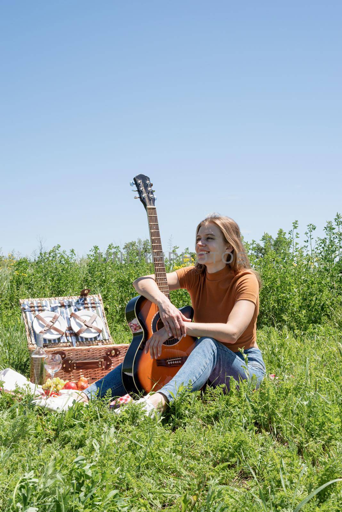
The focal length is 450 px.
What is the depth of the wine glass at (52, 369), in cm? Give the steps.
Edges: (52, 354), (52, 389)
Real span ≈ 33.2 cm
Span in pixels = 389 - 354 = 35 px
Distance from the camera = focal length * real span / span in pixels = 450 * 33.2 / 35 = 426.9 cm
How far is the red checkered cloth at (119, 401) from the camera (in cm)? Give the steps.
Edges: (109, 407), (131, 396)
Real span ≈ 17.3 cm
Span in pixels = sqrt((131 - 109)^2 + (407 - 396)^2) = 25 px
Distance from the camera = focal length * real span / span in pixels = 450 * 17.3 / 25 = 311.4 cm
